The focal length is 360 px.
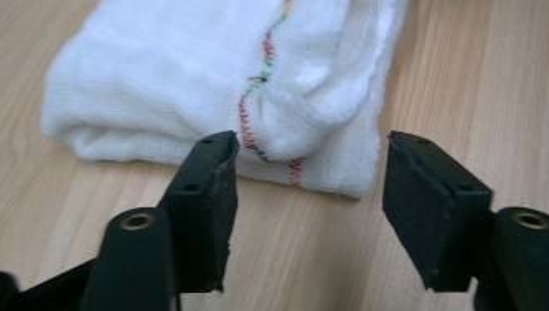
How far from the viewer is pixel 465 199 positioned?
0.235 ft

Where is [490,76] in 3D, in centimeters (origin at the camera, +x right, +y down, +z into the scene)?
(9.9, -3.6, 16.1)

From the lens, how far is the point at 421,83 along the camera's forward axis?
163 millimetres

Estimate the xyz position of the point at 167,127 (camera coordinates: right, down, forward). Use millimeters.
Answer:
(-43, -11, 146)

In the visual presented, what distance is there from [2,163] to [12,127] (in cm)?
2.0

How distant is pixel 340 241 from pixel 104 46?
126mm

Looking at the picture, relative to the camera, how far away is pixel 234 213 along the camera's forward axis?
0.331ft

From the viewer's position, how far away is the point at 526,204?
0.134m

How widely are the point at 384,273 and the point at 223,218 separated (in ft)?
0.237

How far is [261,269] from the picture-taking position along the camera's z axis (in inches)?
5.28

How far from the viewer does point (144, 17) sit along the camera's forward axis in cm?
16.2

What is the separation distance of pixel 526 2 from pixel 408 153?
14.8 centimetres

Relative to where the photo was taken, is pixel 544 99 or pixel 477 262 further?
pixel 544 99

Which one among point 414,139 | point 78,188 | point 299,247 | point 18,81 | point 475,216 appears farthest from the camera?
point 18,81

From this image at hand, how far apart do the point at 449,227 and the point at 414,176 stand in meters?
0.017

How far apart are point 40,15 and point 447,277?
245 millimetres

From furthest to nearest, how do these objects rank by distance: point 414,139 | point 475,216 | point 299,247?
point 299,247, point 414,139, point 475,216

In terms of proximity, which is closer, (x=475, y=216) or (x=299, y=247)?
(x=475, y=216)

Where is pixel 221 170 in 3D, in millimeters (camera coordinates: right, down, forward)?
(-13, 4, 88)

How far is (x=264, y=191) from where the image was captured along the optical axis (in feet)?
0.487

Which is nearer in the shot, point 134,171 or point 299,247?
point 299,247

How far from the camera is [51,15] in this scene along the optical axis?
212mm

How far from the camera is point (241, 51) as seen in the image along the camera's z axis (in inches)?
5.88
